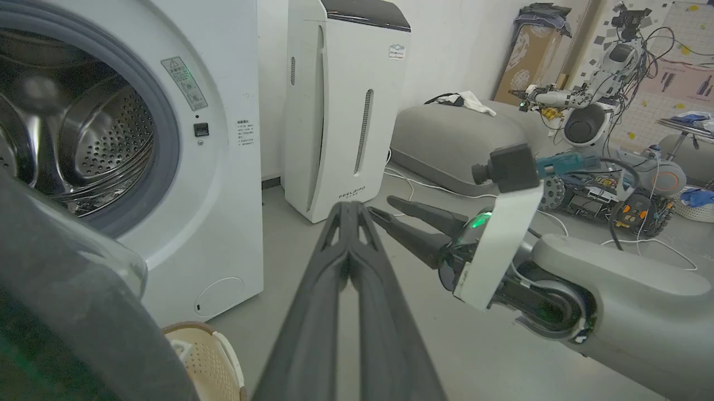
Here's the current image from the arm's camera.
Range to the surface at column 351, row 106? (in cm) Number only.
85.0

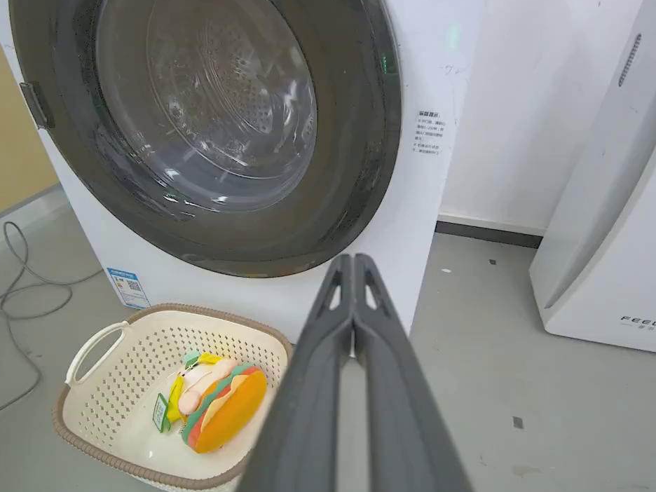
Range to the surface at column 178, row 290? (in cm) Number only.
67.5

